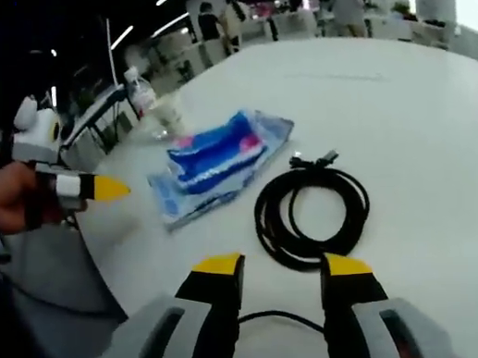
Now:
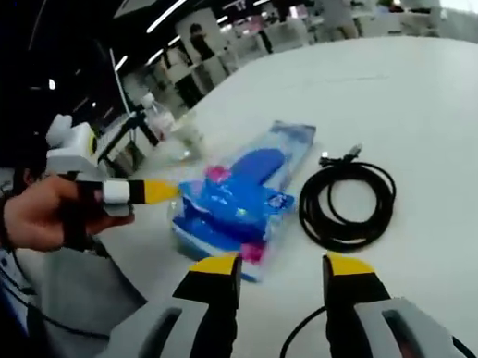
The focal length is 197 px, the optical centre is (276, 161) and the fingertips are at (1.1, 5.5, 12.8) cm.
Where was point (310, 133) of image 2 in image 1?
[286, 128]
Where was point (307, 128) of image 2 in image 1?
[284, 122]
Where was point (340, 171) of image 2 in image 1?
[310, 176]
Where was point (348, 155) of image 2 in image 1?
[322, 160]
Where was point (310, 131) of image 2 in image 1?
[287, 126]
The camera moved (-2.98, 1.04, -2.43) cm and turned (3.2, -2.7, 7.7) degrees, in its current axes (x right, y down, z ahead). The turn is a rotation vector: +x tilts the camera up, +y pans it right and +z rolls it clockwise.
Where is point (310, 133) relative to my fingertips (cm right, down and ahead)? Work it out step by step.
In image 1: (286, 128)
Lens distortion: small
Corrected for the turn = (286, 128) rotated by (-3.2, 2.7, -7.7) degrees = (291, 137)
Shift in x = 291 - 310 = -19 px
Pixels from centre = 291 - 276 = 15 px
Depth = (focal length × move right - pixels from centre × move ahead) / shift = (197 × (-2.98) - 15 × (-2.43)) / (-19) = (-587.06 - (-36.45)) / (-19) = -550.61 / (-19) = 29.0 cm
Right of the camera = (x - centre x) × depth / focal length = (310 - 276) × 29.0 / 197 = 5.0 cm
Down from the camera = (y - centre y) × depth / focal length = (133 - 161) × 29.0 / 197 = -4.1 cm
Offset = (right, down, depth) - fingertips = (5.0, -4.1, 29.0) - (1.1, 5.5, 12.8) = (3.9, -9.6, 16.2) cm
Between the fingers? no
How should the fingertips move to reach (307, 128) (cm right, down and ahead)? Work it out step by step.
In image 1: (284, 122)
Lens distortion: small
Corrected for the turn = (284, 122) rotated by (-3.2, 2.7, -7.7) degrees = (289, 132)
Shift in x = 289 - 307 = -18 px
Pixels from centre = 289 - 276 = 13 px
Depth = (focal length × move right - pixels from centre × move ahead) / shift = (197 × (-2.98) - 13 × (-2.43)) / (-18) = (-587.06 - (-31.59)) / (-18) = -555.47 / (-18) = 30.9 cm
Right of the camera ≈ 5.0 cm
Down from the camera ≈ -5.3 cm
Offset = (right, down, depth) - fingertips = (5.0, -5.3, 30.9) - (1.1, 5.5, 12.8) = (3.9, -10.8, 18.1) cm
Between the fingers? no
